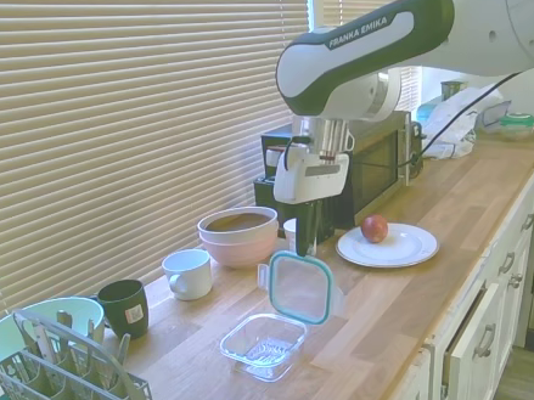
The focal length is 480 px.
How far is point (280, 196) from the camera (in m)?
0.707
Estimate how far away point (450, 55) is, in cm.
49.3
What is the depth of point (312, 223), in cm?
79.5
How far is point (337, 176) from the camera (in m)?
0.831
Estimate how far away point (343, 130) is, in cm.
74.4
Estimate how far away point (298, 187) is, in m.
0.707
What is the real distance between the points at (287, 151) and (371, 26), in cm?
21.8
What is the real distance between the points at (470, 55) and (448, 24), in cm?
3.8
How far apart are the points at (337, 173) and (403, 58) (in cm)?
32.9
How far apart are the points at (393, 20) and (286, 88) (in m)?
0.164
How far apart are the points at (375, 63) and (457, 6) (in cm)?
9.9
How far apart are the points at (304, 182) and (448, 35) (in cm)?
30.6
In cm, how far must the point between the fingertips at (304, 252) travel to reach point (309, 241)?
2.8
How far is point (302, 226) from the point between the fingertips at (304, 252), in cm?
4.9
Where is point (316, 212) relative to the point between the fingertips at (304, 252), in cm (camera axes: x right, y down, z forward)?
2.1, -6.7, -2.0
